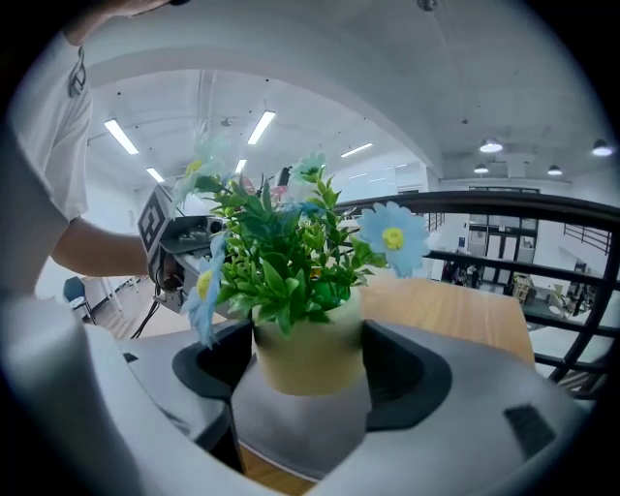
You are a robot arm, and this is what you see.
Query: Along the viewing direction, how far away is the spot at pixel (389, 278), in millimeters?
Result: 424 mm.
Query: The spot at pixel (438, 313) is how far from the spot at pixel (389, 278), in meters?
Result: 0.195 m.
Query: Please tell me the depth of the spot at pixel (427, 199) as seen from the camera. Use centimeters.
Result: 43.2 cm.
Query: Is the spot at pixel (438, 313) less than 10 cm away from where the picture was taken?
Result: No.
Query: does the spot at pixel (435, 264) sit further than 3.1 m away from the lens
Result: Yes.
